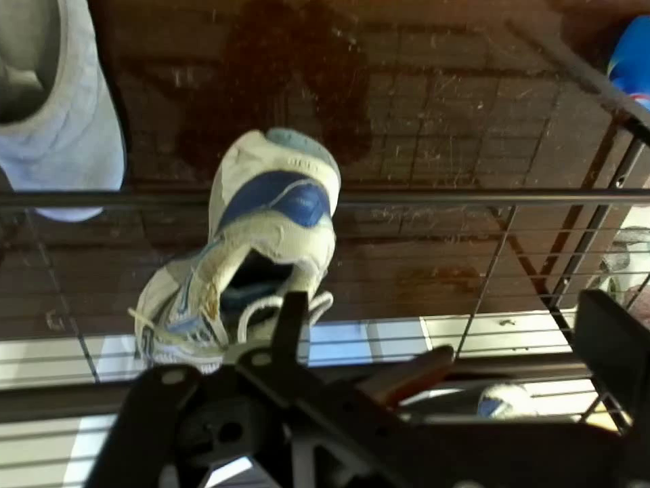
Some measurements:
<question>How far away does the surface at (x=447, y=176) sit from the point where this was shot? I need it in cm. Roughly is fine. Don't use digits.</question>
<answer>fifty-seven centimetres</answer>
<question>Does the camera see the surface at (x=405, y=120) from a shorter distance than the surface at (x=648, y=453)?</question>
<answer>nope</answer>
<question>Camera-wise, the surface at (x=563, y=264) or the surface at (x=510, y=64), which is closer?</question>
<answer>the surface at (x=510, y=64)</answer>
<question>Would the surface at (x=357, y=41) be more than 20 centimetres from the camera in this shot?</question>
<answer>yep</answer>
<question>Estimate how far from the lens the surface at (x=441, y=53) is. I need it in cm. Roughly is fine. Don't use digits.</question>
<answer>forty-seven centimetres</answer>
